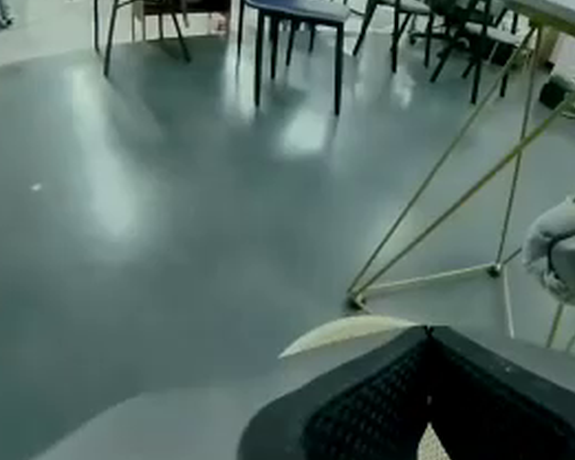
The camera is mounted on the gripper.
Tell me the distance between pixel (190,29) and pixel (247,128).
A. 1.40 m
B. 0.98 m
A. 1.40 m
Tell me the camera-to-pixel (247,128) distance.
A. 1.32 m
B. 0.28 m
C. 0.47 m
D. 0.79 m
A. 1.32 m
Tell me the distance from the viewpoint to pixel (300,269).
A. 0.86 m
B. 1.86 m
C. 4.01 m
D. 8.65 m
A. 0.86 m
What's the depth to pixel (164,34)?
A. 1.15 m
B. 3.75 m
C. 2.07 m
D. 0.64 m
C. 2.07 m
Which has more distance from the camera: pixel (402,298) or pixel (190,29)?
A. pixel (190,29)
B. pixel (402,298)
A. pixel (190,29)
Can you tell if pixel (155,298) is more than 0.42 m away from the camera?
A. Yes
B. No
A. Yes
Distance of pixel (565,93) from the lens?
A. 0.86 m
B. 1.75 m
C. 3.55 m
B. 1.75 m
